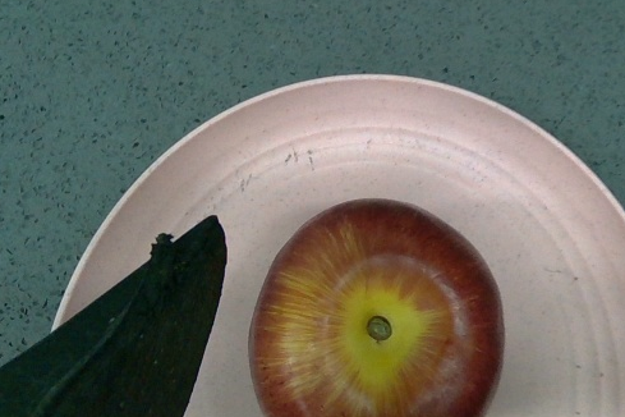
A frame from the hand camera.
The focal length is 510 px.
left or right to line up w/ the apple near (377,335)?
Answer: Left
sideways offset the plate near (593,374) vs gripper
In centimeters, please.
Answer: Right 7.0 centimeters
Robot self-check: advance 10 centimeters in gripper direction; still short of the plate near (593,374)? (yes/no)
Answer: No
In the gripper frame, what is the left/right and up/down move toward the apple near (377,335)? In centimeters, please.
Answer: Left 1.3 centimeters, down 4.4 centimeters
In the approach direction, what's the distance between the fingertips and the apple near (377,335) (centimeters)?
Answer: Around 1.2 centimeters
